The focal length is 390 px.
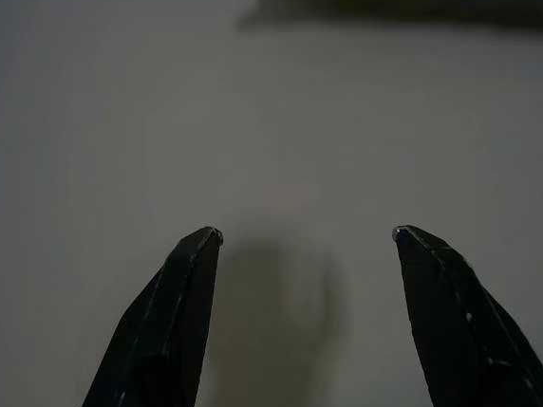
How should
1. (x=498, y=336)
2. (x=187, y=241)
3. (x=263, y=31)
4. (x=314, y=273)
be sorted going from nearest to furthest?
(x=498, y=336) → (x=187, y=241) → (x=314, y=273) → (x=263, y=31)

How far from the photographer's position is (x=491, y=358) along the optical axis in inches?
2.52

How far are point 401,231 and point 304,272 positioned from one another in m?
0.150

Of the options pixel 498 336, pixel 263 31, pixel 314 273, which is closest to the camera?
pixel 498 336

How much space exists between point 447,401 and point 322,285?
173mm

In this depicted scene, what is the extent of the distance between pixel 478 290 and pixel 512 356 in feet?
0.046

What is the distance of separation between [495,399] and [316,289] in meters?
0.183

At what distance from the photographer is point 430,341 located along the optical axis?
0.084 metres

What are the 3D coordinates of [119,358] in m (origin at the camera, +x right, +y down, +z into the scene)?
(-0.025, 0.026, 0.066)

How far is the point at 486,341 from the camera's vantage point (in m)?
0.067

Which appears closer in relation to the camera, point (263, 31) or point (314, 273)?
point (314, 273)

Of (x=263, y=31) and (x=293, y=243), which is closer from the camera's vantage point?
(x=293, y=243)

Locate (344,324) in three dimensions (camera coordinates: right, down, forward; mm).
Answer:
(44, 74, 236)

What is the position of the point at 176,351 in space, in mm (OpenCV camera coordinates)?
(-18, 27, 72)

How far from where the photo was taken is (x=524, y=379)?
0.061 meters

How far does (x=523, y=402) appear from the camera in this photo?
6.1 centimetres

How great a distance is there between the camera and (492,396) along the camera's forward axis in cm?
6.7

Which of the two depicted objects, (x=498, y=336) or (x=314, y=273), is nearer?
(x=498, y=336)

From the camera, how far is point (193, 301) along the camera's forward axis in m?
0.082

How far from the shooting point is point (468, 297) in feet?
0.243

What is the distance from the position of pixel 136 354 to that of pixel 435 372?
6.0cm

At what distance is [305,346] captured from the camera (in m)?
0.237
